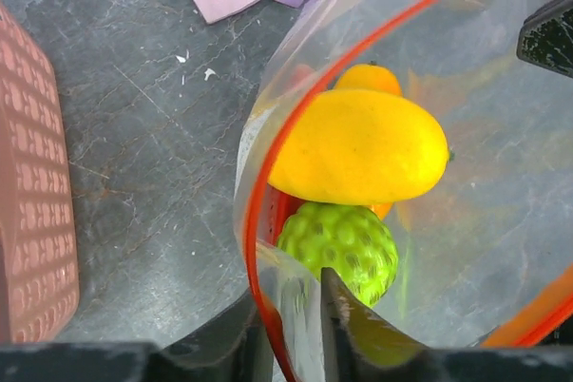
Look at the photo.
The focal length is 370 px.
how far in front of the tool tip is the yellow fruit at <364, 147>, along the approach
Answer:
approx. 67 mm
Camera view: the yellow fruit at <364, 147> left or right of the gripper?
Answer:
right
